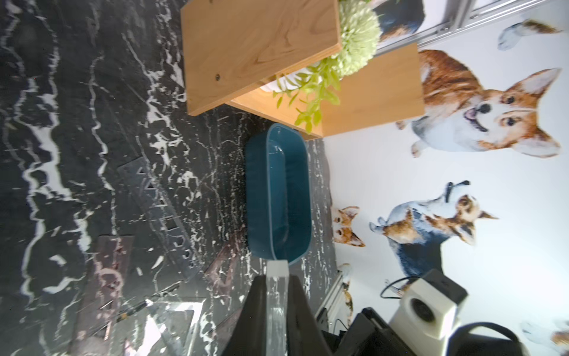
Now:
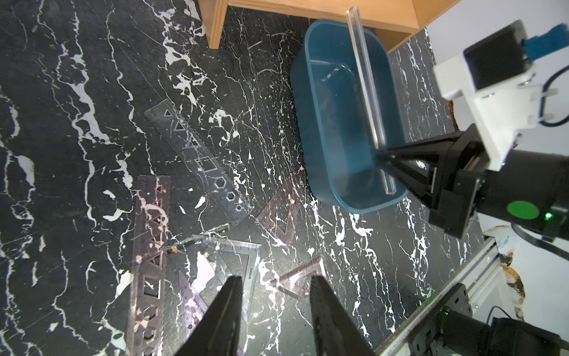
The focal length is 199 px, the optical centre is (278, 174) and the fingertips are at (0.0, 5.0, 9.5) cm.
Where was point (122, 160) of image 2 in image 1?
[82, 219]
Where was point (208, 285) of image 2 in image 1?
[152, 349]
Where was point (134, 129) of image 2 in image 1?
[102, 185]
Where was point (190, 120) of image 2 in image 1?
[161, 179]
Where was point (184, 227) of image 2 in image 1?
[138, 290]
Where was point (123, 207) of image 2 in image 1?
[73, 274]
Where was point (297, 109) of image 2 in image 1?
[247, 176]
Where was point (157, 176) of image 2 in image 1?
[119, 236]
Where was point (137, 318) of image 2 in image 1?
out of view
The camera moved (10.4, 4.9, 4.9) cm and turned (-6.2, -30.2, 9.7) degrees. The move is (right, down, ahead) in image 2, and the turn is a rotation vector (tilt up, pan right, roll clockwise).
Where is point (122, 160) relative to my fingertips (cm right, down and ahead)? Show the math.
Match in image 1: (82, 219)
Lens distortion: small
With the camera's turn undone = (82, 219) rotated by (6.2, 30.2, -9.7) degrees = (234, 204)
Shift in x = 234 - 122 = 112 px
Pixels from centre = 234 - 278 = -44 px
Depth = (focal length · move right - pixels from centre · move ahead) / shift = (199 · 10.4 - (-44) · 4.9) / 112 = (2069.6 - (-215.6)) / 112 = 2285.2 / 112 = 20.4 cm
Right of the camera = (x - centre x) · depth / focal length = (122 - 278) · 20.4 / 199 = -16.0 cm
Down from the camera = (y - centre y) · depth / focal length = (160 - 174) · 20.4 / 199 = -1.4 cm
Offset = (right, down, depth) - fingertips = (-16.0, -1.4, 20.4) - (0.0, 5.0, 9.5) = (-16.0, -6.4, 10.9) cm
Would closing now pinch that exact spot? no
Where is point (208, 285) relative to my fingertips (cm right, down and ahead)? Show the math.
Match in image 1: (152, 349)
Lens distortion: small
With the camera's turn undone = (152, 349) rotated by (6.2, 30.2, -9.7) degrees = (297, 303)
Shift in x = 297 - 208 = 89 px
Pixels from centre = 297 - 278 = 19 px
Depth = (focal length · move right - pixels from centre · move ahead) / shift = (199 · 10.4 - 19 · 4.9) / 89 = (2069.6 - 93.1) / 89 = 1976.5 / 89 = 22.2 cm
Right of the camera ≈ -7.8 cm
Down from the camera ≈ 11.6 cm
Offset = (right, down, depth) - fingertips = (-7.8, 11.6, 22.2) - (0.0, 5.0, 9.5) = (-7.8, 6.6, 12.7) cm
Would closing now pinch that exact spot? no
